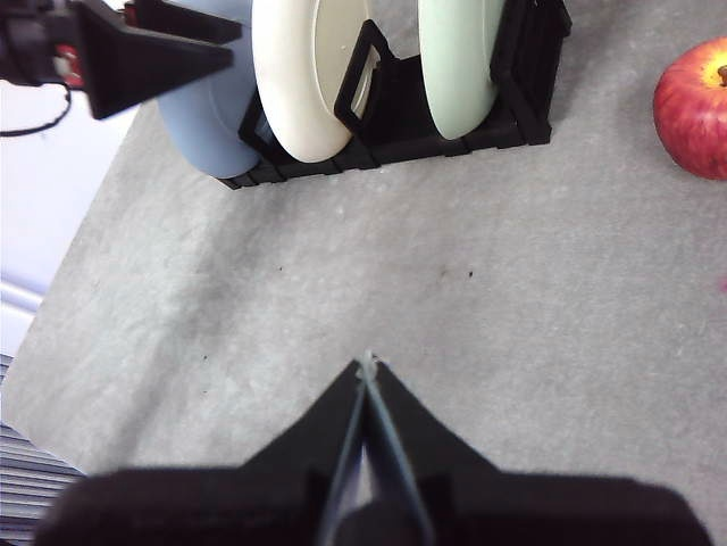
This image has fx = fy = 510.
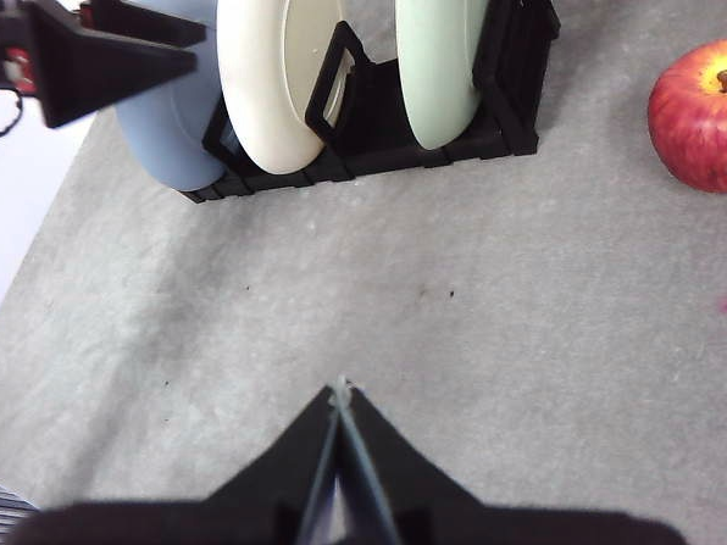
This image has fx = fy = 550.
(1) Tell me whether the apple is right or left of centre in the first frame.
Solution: right
